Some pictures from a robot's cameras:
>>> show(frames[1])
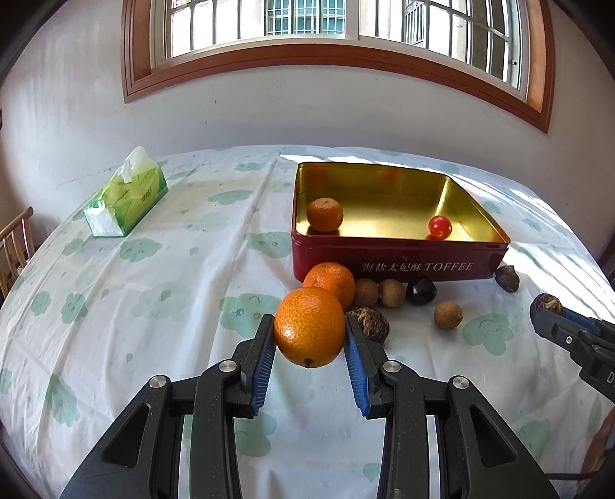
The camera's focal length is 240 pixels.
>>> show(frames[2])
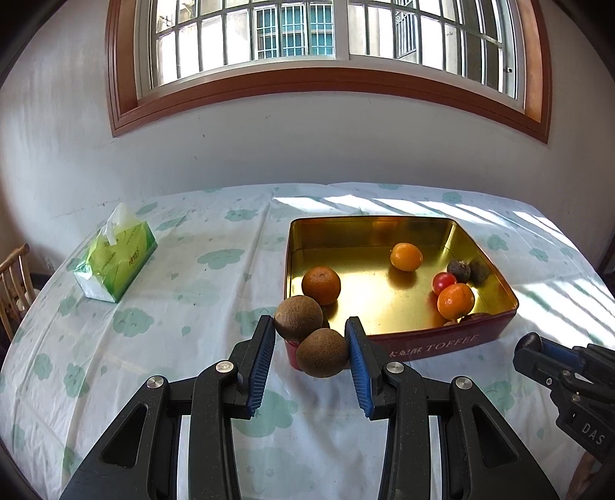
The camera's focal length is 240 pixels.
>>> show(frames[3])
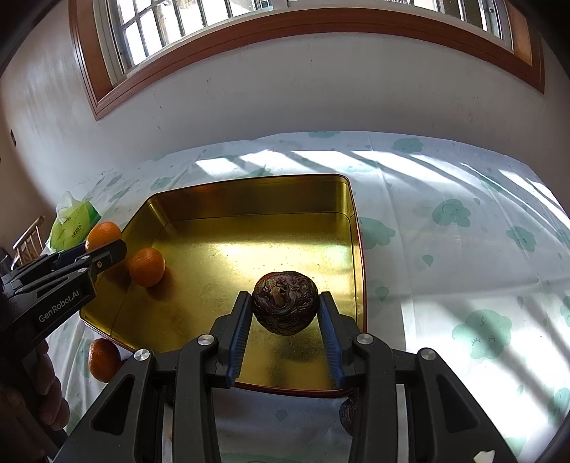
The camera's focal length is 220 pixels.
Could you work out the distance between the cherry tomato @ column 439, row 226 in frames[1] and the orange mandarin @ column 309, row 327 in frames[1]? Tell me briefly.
About 22.6cm, straight-line.

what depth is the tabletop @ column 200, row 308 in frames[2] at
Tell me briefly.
About 24.4cm.

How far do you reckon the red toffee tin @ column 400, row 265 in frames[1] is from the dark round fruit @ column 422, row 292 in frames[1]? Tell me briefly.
roughly 3.1cm

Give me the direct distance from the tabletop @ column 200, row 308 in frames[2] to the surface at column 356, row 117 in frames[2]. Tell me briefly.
Somewhere around 56.4cm.

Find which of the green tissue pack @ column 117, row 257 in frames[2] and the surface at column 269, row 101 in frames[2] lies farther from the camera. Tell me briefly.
The surface at column 269, row 101 in frames[2] is further.

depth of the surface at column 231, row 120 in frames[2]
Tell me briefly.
Roughly 53.6cm from the viewpoint.

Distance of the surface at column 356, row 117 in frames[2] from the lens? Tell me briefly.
52.4cm or so.

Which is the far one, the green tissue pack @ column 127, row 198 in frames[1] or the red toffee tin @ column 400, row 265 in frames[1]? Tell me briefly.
The green tissue pack, I'd say.

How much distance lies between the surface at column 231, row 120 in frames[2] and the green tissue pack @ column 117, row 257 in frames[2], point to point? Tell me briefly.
It's about 47.4cm.

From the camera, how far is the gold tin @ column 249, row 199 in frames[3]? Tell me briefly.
Approximately 22.9cm.

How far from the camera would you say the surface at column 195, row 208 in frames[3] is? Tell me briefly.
I'd estimate 24.7cm.

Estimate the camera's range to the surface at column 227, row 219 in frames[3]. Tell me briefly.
24.9cm, roughly.

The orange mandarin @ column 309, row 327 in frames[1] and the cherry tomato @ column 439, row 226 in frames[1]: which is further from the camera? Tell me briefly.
The more distant is the cherry tomato.

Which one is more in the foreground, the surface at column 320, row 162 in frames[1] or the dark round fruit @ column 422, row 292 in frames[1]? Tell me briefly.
The dark round fruit @ column 422, row 292 in frames[1] is in front.

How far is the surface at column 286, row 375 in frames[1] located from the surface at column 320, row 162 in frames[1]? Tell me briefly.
About 26.8cm.

